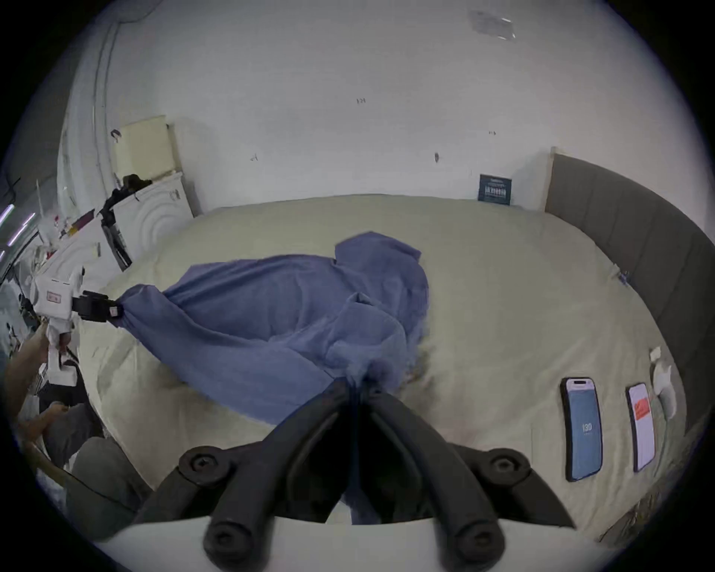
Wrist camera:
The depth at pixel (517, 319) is 28.1 centimetres.
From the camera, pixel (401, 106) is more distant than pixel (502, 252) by 26.9 centimetres.
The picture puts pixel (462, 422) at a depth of 18.5 centimetres.
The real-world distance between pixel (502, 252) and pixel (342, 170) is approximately 84.2 centimetres.
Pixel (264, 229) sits 68.4 centimetres from the camera.
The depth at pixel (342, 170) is 96.1 centimetres.
